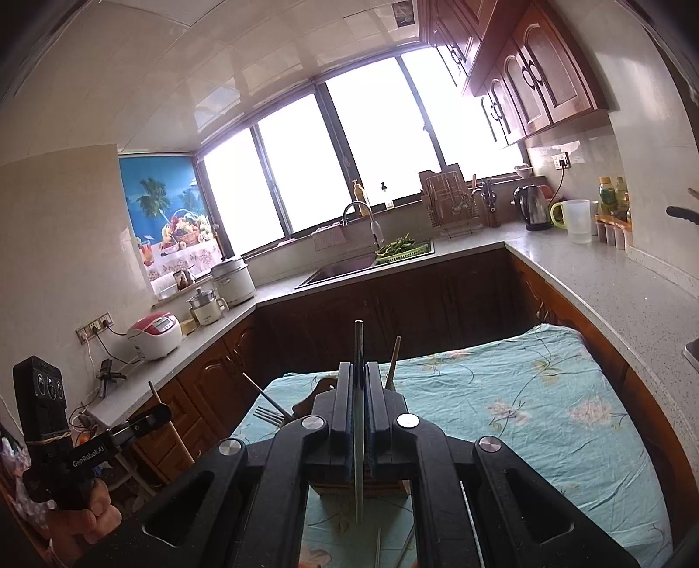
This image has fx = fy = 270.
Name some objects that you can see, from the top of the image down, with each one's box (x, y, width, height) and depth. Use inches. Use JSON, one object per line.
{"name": "condiment bottle", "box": [353, 180, 17, 36], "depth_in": 67.3}
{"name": "black electric kettle", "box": [514, 185, 38, 46], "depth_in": 41.6}
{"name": "green vegetable", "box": [377, 234, 38, 23], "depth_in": 56.0}
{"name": "red and white rice cooker", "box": [127, 312, 55, 48], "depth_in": 41.1}
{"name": "metal fork", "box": [253, 407, 35, 21], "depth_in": 21.7}

